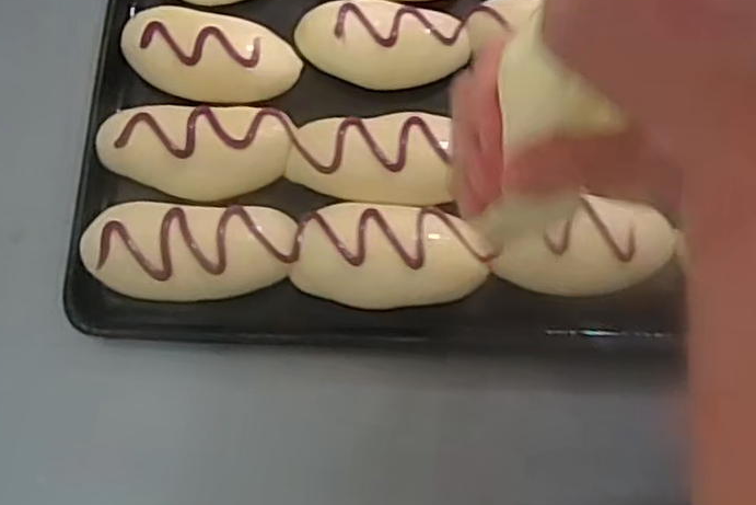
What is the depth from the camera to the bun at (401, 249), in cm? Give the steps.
Edge pixels: (295, 252), (488, 266)
Actual size parallel to the image plane ≈ 14.2 cm
Apparent size = √((488 − 295)² + (266 − 252)²) = 194 px
Focal length ≈ 760 px
Depth = focal length × actual size ÷ apparent size = 760 × 14.2 ÷ 194 = 55.6 cm
